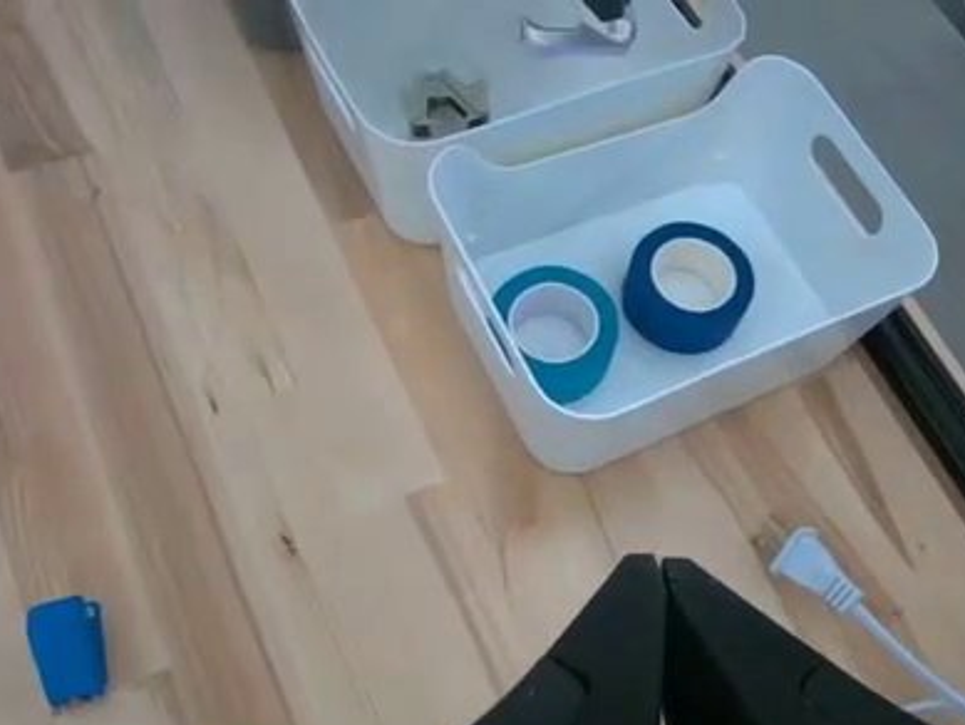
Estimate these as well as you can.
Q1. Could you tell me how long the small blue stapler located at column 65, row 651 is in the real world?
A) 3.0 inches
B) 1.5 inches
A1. B) 1.5 inches

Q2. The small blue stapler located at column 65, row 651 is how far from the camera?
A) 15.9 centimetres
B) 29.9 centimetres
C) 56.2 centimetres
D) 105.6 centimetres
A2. B) 29.9 centimetres

